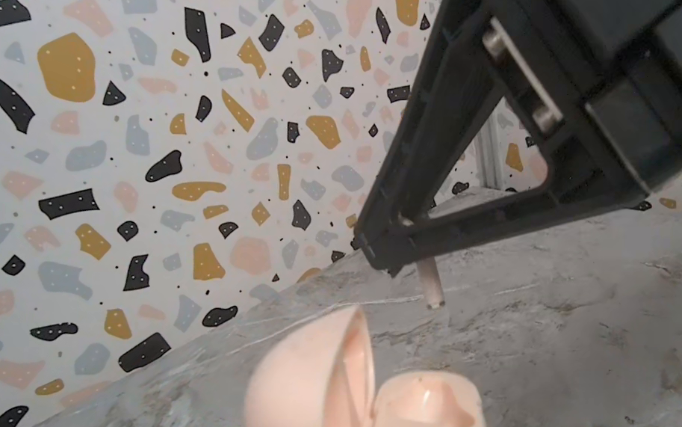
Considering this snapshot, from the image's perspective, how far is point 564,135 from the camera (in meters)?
0.109

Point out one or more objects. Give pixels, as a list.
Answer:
- pink earbud (430, 291)

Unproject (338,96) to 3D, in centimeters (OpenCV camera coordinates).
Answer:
(0.4, -16.5, 80.3)

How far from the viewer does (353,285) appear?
2.335ft

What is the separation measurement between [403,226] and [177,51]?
1.950ft

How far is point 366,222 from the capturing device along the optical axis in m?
0.156

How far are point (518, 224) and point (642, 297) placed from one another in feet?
1.602

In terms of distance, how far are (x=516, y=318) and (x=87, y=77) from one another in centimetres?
54.0

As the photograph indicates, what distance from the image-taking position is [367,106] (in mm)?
833

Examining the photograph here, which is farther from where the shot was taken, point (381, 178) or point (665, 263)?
point (665, 263)

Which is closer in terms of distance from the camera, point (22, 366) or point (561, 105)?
point (561, 105)

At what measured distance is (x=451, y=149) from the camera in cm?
15.1

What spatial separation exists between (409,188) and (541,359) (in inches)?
15.29

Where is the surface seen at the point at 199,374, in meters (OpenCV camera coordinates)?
(-0.158, 0.177, 0.612)

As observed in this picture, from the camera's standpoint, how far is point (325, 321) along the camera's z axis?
0.318ft

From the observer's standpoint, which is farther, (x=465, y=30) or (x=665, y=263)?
(x=665, y=263)

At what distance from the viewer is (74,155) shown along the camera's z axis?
0.628 m

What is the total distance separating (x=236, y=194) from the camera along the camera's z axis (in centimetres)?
73.5
